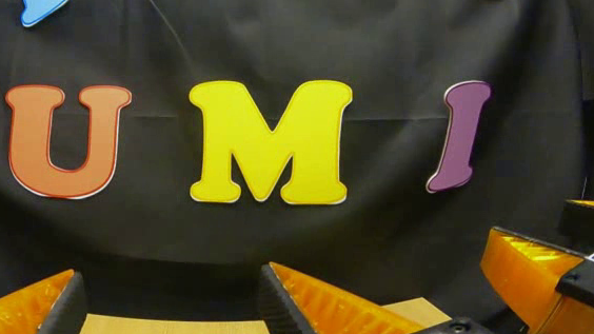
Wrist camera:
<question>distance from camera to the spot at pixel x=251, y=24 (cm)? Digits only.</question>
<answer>61.9</answer>
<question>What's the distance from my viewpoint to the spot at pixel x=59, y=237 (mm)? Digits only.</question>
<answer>572</answer>
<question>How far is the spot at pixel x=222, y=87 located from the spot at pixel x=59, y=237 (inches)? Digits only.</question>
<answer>19.8</answer>
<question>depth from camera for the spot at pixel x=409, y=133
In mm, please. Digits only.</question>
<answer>713</answer>
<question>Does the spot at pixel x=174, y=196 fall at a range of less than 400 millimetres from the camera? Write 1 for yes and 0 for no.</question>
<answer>0</answer>
